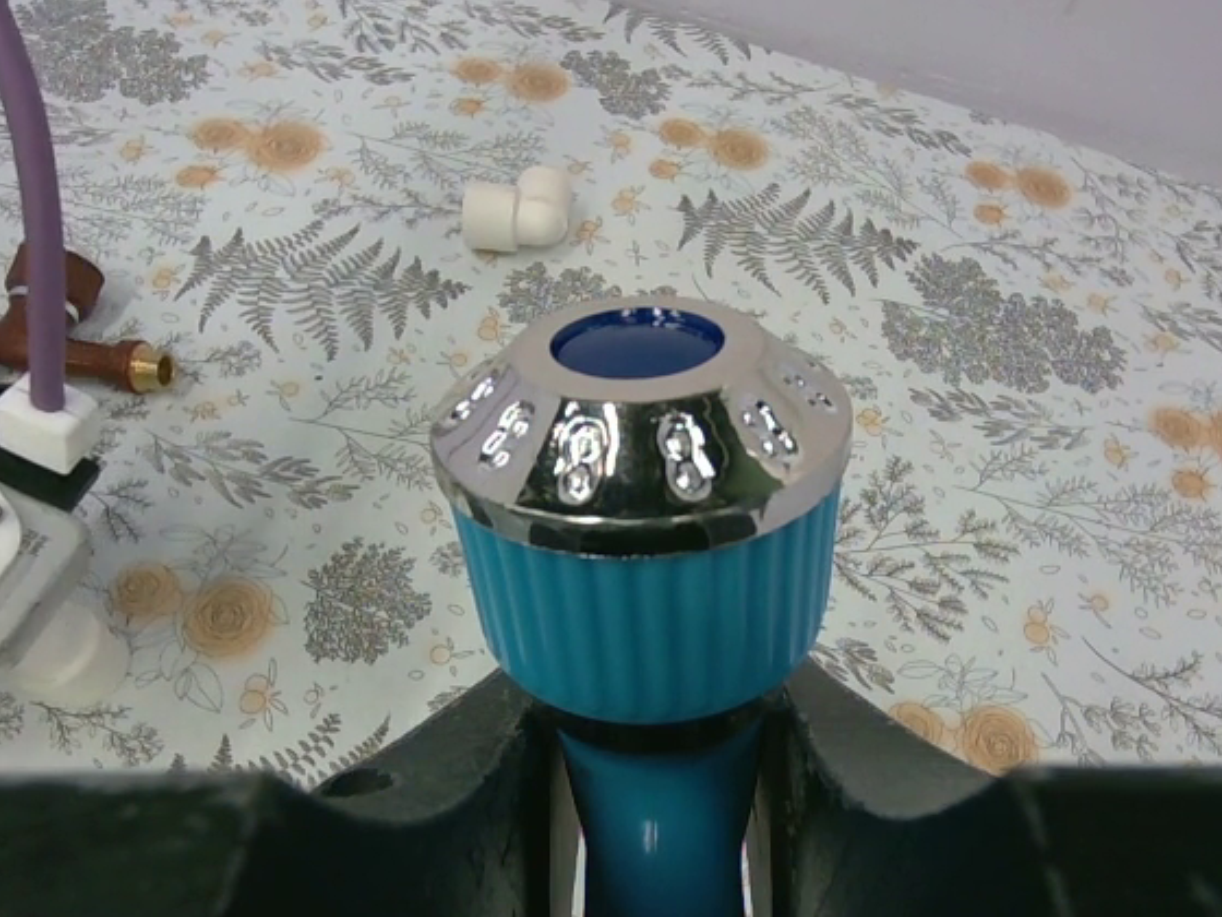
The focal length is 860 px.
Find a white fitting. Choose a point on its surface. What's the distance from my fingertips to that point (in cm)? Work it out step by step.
Where the fingertips would meet: pixel (660, 619), depth ≈ 14.9 cm
White fitting: pixel (518, 215), depth ≈ 48.0 cm
Ahead = object depth − fingertip depth = 48.0 − 14.9 = 33.1 cm
Right of the fingertips ≈ -8.5 cm
Down from the fingertips ≈ -18.8 cm
Straight-line distance = √(ahead² + right² + down²) = √(33.1² + (-8.5)² + (-18.8)²) = 39.0 cm
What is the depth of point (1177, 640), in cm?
43.5
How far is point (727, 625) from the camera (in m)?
0.080
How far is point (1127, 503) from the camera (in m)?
0.472
